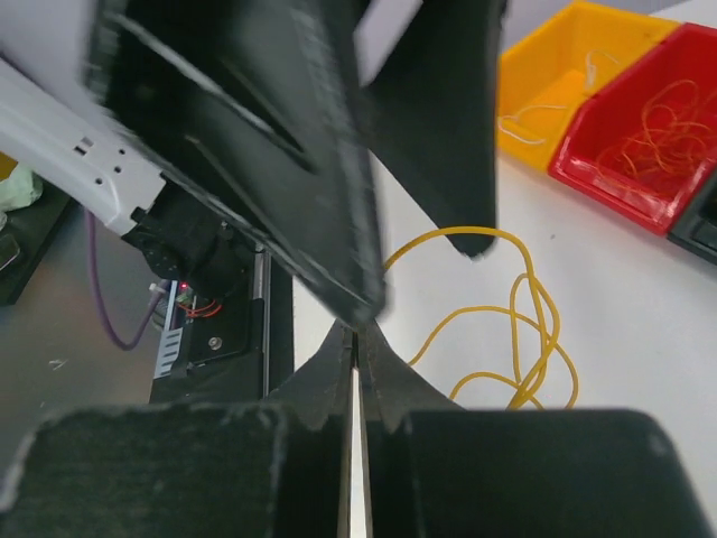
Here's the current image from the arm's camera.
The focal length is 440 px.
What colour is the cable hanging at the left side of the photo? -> The cable is purple.
Find the distance between the yellow bin at column 559, row 67 and the camera. Use centimeters. Round it. Return JSON. -> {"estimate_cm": 51}
How far from the camera would you say the red bin at column 649, row 124 is, in centimeters? Round it. Return JSON. -> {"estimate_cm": 39}
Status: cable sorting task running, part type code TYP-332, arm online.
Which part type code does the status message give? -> TYP-332
Work out how far the spot at pixel column 652, row 400 is from the yellow bin at column 559, row 67. Use centimeters. Round it. Return JSON. -> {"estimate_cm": 39}
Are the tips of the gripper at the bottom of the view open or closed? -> Closed or nearly closed
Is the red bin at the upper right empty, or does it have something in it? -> It has something in it
